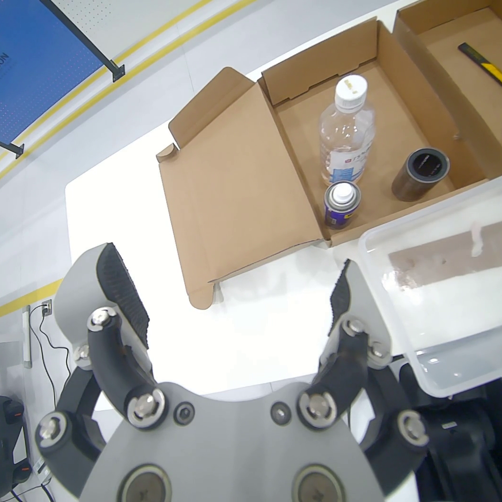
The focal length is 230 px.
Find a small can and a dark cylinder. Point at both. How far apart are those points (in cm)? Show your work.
Small can: pixel (342, 197), depth ≈ 28.0 cm
Dark cylinder: pixel (426, 166), depth ≈ 29.6 cm
Offset across the image ≈ 13.6 cm
Depth offset = 29.6 − 28.0 = 1.6 cm
Total distance = √(offset across the image² + depth offset²) = √(13.6² + 1.6²) = 13.7 cm
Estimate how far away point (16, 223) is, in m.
2.039
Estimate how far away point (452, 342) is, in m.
0.304
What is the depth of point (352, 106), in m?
0.224
